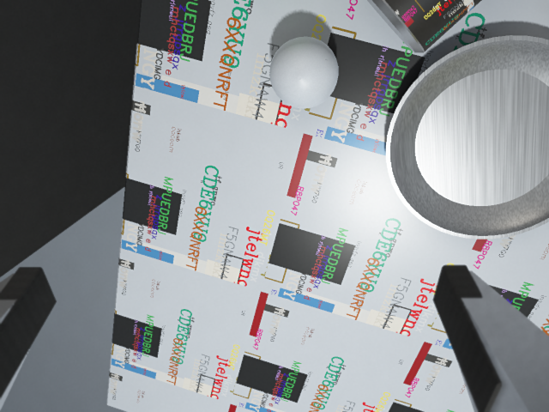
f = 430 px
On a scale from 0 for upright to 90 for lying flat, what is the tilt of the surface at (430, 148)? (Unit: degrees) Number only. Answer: 90
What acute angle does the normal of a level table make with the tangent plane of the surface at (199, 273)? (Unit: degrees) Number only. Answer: 90
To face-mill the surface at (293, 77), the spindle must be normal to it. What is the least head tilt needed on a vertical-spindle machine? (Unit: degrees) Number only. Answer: 9
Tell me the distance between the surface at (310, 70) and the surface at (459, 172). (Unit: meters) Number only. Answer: 0.157
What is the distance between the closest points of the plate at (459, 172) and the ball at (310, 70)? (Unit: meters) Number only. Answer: 0.051
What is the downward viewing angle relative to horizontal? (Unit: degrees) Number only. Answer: 64
